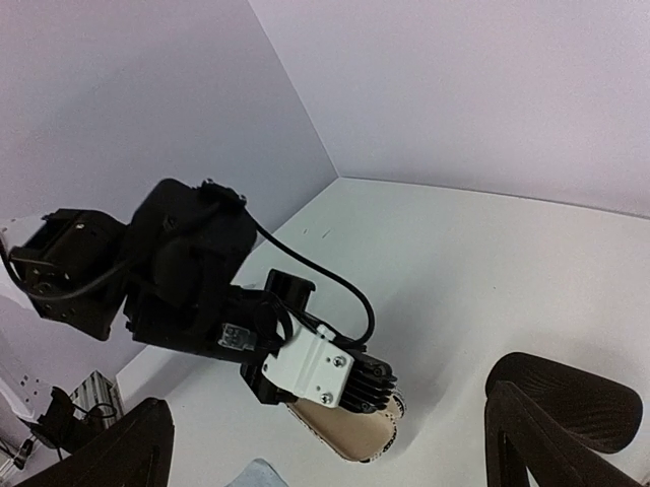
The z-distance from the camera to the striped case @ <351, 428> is 27.7 centimeters.
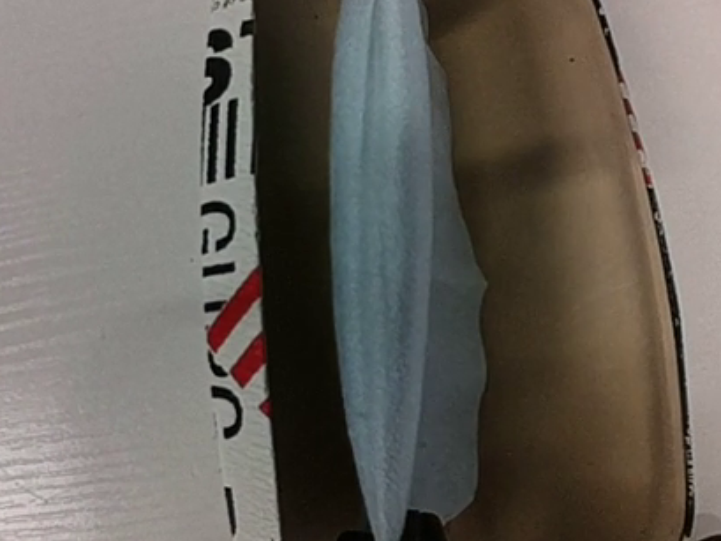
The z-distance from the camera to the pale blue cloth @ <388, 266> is 9.2 centimeters.
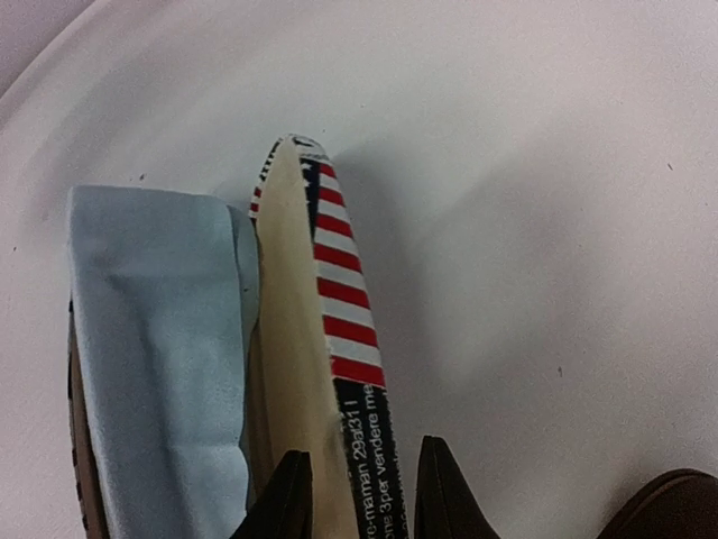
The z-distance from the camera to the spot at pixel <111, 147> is 19.1 centimeters.
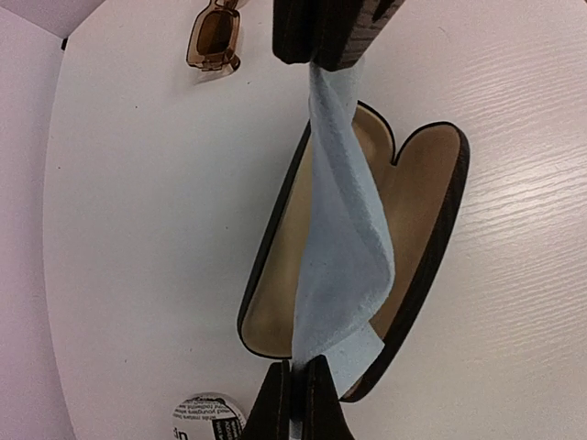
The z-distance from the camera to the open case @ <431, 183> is 14.3 centimeters.
